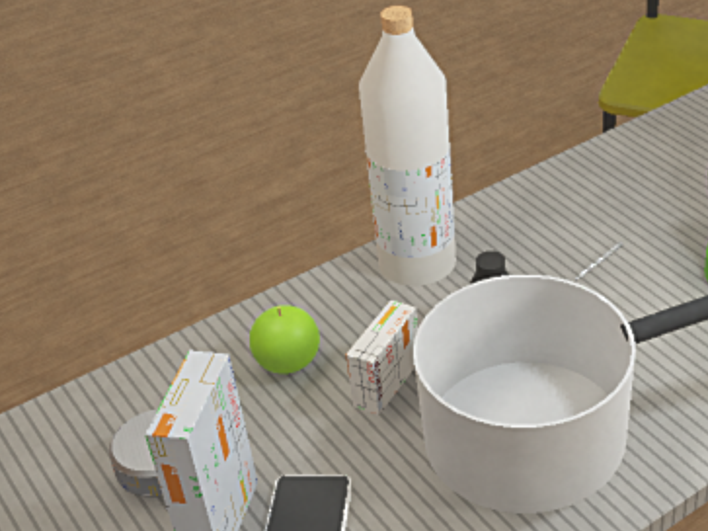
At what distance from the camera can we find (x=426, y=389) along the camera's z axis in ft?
3.428

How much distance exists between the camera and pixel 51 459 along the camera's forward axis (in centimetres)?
118.5

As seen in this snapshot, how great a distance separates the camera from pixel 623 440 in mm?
1081

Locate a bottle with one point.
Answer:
(408, 155)

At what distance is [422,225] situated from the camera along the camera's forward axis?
127.6 cm

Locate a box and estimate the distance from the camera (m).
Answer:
(203, 457), 0.995 m

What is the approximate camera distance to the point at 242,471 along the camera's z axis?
1.089 metres

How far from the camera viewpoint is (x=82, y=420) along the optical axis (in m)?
1.221

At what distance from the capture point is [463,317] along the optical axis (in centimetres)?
115.6

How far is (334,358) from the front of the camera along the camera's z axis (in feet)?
4.106

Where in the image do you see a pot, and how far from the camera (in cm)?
(541,377), 119.1 cm
